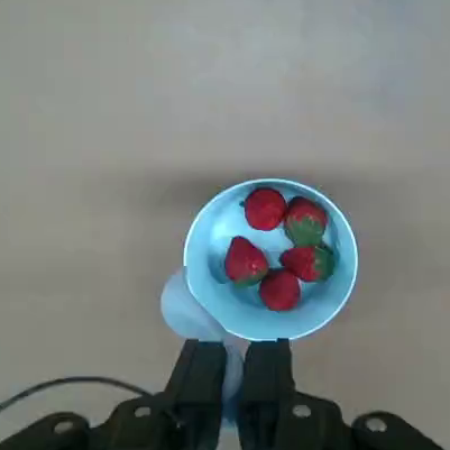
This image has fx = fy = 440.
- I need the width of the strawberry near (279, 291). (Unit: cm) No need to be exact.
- 3 cm
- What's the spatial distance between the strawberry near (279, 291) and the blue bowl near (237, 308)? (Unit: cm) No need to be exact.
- 4 cm
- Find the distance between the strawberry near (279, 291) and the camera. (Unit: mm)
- 320 mm
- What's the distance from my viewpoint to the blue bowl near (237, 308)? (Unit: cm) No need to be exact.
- 33 cm
